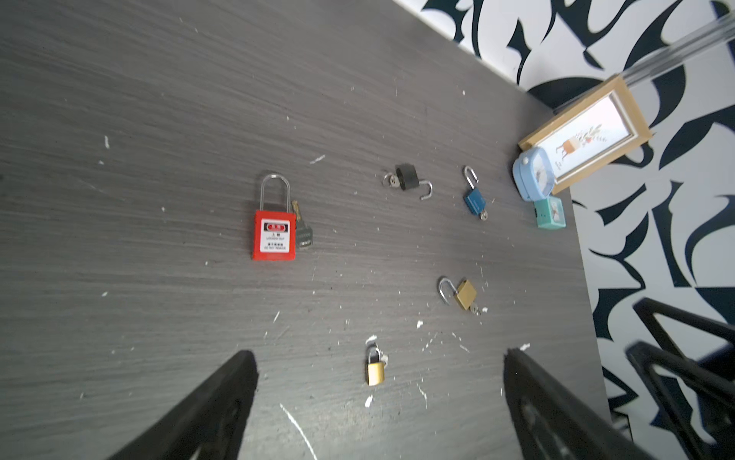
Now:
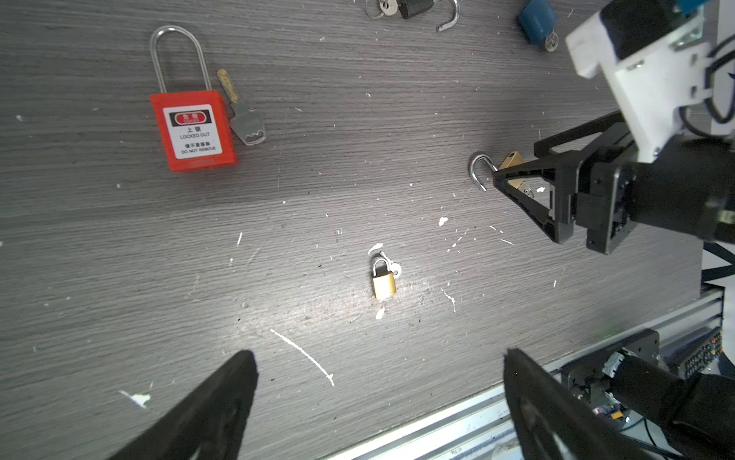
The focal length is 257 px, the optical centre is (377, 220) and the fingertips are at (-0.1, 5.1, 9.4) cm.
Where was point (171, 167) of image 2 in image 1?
[254, 256]
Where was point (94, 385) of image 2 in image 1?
[113, 444]
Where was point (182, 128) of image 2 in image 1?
[269, 233]
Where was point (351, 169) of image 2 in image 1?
[361, 275]
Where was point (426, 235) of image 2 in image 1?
[407, 334]
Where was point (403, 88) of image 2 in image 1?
[398, 228]
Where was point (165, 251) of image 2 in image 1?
[220, 318]
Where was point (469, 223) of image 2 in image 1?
[437, 328]
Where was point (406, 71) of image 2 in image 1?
[401, 218]
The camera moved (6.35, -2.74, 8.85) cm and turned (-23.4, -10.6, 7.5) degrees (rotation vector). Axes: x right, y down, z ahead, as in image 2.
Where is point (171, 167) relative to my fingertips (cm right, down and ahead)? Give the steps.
In image 1: (254, 256)
Lens distortion: small
Without the rotation = (254, 256) rotated by (23.4, 10.6, -7.5) degrees = (306, 162)
Shift in x = 306 − 171 = 135 px
Pixels from centre = 306 − 377 = -71 px
Depth = (focal length × move right − pixels from centre × move ahead) ÷ shift = (257 × 6.35 − (-71) × 8.85) ÷ 135 = (1631.95 − (-628.35)) ÷ 135 = 2260.3 ÷ 135 = 16.7 cm
Right of the camera ≈ -13.4 cm
Down from the camera ≈ -3.2 cm
From the fingertips = (right, down, depth) − fingertips = (-13.4, -3.2, 16.7) − (-0.1, 5.1, 9.4) = (-13.3, -8.3, 7.3) cm
If I closed now, would that point be between the fingertips? no
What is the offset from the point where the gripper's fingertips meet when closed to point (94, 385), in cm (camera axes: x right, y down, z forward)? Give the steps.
In image 1: (113, 444)
Lens distortion: small
Without the rotation = (113, 444) rotated by (23.4, 10.6, -7.5) degrees = (251, 305)
Shift in x = 251 − 94 = 157 px
Pixels from centre = 251 − 377 = -126 px
Depth = (focal length × move right − pixels from centre × move ahead) ÷ shift = (257 × 6.35 − (-126) × 8.85) ÷ 157 = (1631.95 − (-1115.1)) ÷ 157 = 2747.05 ÷ 157 = 17.5 cm
Right of the camera ≈ -19.2 cm
Down from the camera ≈ 10.5 cm
From the fingertips = (right, down, depth) − fingertips = (-19.2, 10.5, 17.5) − (-0.1, 5.1, 9.4) = (-19.1, 5.4, 8.1) cm
If I closed now, would that point be between the fingertips? no
